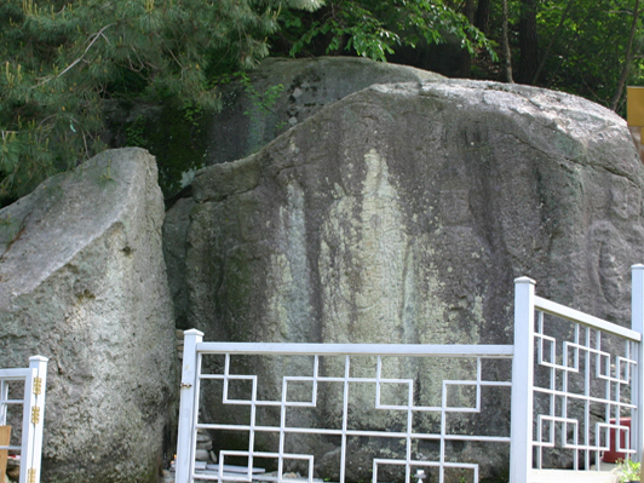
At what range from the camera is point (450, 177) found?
785 centimetres

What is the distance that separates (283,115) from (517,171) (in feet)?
10.9

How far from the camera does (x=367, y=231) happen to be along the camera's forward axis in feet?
25.8

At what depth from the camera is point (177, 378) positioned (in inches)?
323

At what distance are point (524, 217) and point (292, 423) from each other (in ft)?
10.00

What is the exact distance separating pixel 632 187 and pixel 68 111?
579cm

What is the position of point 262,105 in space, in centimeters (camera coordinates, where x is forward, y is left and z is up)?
(977, 76, 172)

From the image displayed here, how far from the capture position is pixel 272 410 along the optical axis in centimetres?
788

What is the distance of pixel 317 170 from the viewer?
8127mm

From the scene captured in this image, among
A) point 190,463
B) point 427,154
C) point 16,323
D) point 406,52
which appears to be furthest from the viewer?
point 406,52

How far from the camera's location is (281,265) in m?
8.04

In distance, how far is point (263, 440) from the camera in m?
7.83

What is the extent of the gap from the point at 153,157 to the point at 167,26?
142 cm

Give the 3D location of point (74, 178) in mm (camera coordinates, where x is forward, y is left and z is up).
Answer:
(7863, 2576, 657)

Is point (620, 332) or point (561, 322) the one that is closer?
point (620, 332)

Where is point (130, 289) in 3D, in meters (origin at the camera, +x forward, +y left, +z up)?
(7.48, 1.89, -0.48)

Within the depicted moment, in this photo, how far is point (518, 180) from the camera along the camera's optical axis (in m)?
7.66

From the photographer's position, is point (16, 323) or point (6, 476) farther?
point (16, 323)

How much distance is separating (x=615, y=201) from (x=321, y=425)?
362cm

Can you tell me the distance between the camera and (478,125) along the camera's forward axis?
7.88 meters

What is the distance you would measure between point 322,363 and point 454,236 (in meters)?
1.81

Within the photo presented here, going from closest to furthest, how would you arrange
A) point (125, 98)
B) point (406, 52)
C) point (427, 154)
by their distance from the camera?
point (427, 154)
point (125, 98)
point (406, 52)

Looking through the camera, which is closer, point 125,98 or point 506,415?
point 506,415
